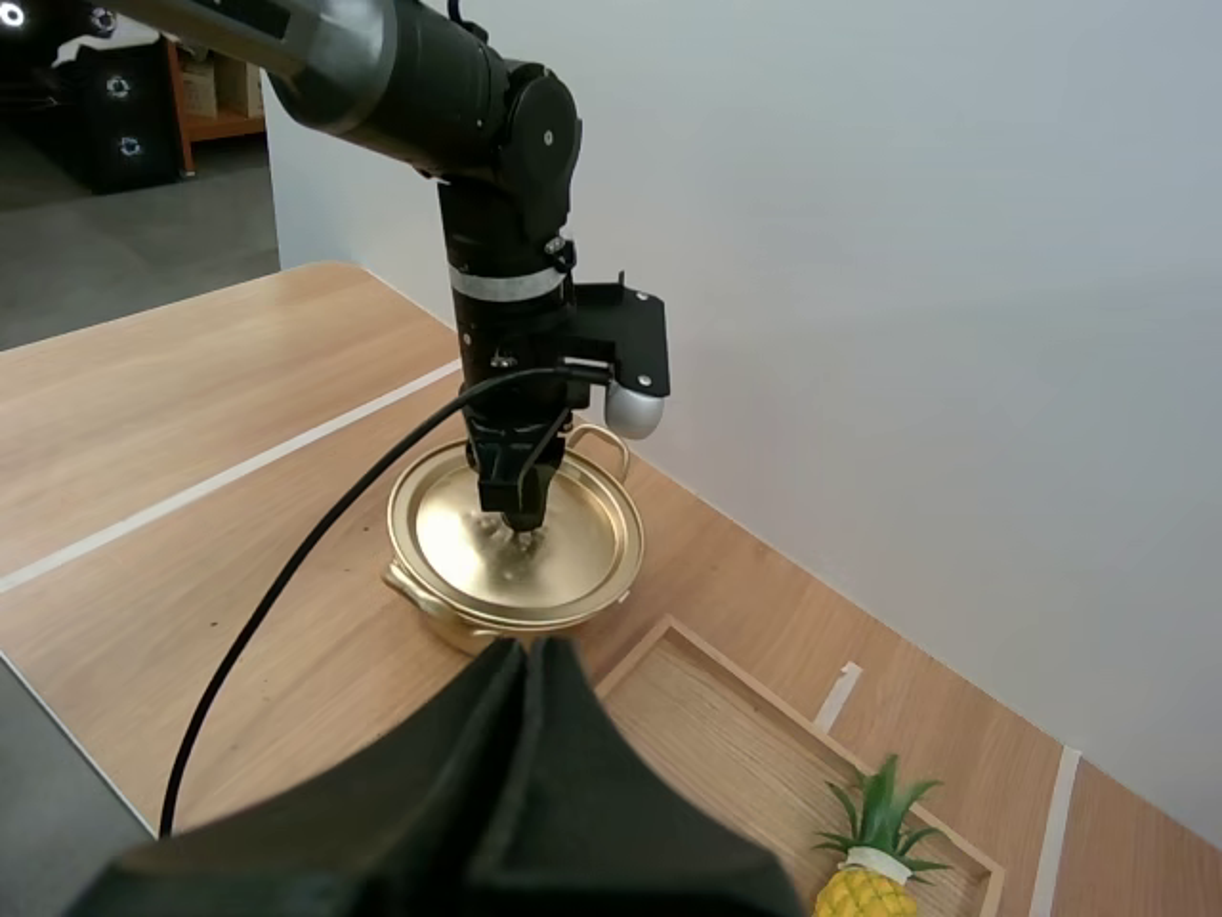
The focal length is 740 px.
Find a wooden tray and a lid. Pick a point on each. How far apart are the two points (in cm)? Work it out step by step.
Wooden tray: at (728, 744), depth ≈ 48.2 cm
Lid: at (545, 577), depth ≈ 46.7 cm
Offset across the image ≈ 16.2 cm
Depth offset = 48.2 − 46.7 = 1.5 cm
Total distance = √(offset across the image² + depth offset²) = √(16.2² + 1.5²) = 16.3 cm
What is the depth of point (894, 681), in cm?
56.4
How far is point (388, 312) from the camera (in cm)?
75.7
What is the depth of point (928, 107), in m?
0.42
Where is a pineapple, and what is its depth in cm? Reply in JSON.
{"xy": [867, 887], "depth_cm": 38.3}
